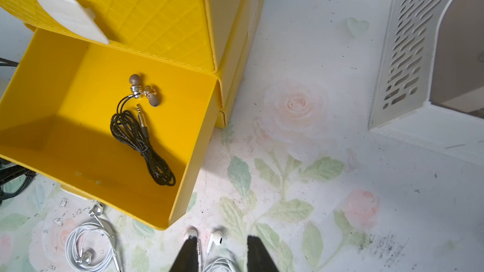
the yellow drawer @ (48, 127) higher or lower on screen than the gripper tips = Higher.
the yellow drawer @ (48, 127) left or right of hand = Left.
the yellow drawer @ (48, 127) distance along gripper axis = 0.145 m.
